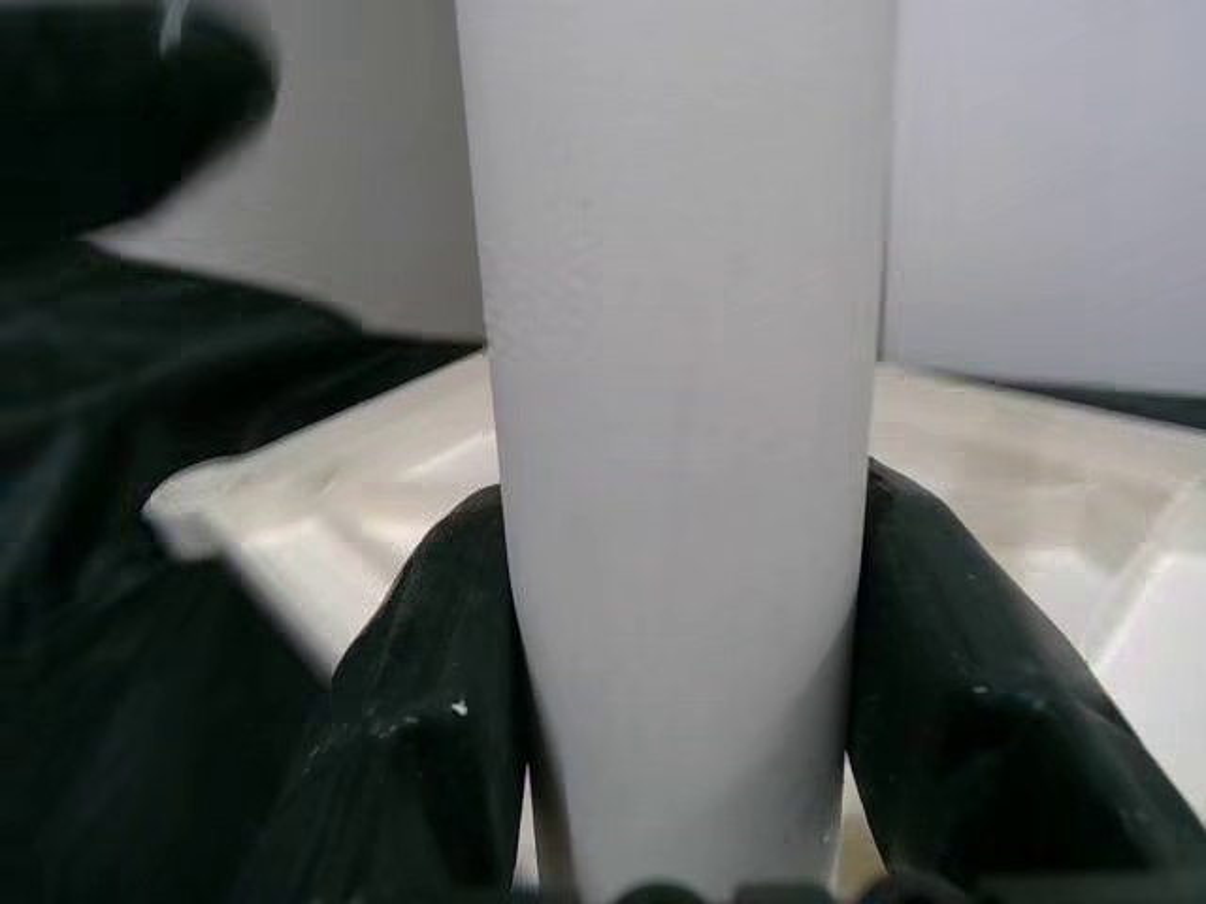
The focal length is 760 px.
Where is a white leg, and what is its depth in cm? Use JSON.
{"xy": [673, 415], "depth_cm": 5.9}
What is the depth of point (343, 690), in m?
0.061
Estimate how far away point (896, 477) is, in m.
0.078
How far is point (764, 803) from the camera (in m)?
0.069
